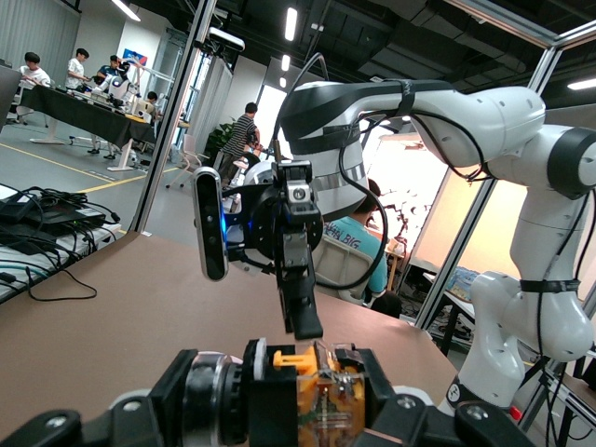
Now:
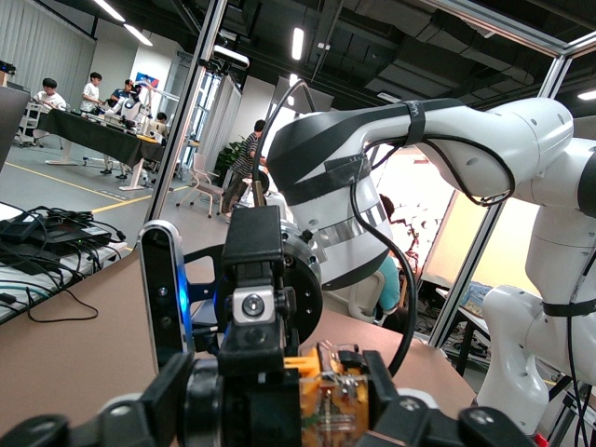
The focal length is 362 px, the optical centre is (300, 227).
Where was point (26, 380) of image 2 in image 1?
[32, 355]
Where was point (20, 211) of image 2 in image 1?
[14, 191]
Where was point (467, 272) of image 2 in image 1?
[453, 257]
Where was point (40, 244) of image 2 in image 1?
[36, 224]
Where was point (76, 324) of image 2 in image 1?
[76, 303]
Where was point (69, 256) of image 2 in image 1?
[65, 237]
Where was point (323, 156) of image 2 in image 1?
moved
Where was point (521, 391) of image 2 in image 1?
[500, 367]
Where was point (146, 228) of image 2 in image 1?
moved
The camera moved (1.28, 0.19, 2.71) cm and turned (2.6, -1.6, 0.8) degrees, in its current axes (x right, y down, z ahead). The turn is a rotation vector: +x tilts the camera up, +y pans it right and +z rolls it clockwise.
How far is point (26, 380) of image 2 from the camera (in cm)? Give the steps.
Match in image 1: (32, 355)
Lens distortion: small
Without the rotation = (32, 355) rotated by (-2.6, 1.6, -0.8) degrees = (45, 375)
Parallax in x = 45 − 26 = 19 px
Pixels from centre = 45 − 300 = -255 px
Depth = (focal length × move right − pixels from centre × move ahead) ÷ parallax = (362 × 1.28 − (-255) × 2.71) ÷ 19 = (463.36 − (-691.05)) ÷ 19 = 1154.41 ÷ 19 = 60.8 cm
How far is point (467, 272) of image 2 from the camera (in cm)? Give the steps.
Match in image 1: (453, 257)
Lens distortion: small
Without the rotation = (453, 257) rotated by (-2.6, 1.6, -0.8) degrees = (466, 272)
Parallax in x = 466 − 467 = -1 px, too small to triangulate
Depth by eye ≈ 150.4 cm
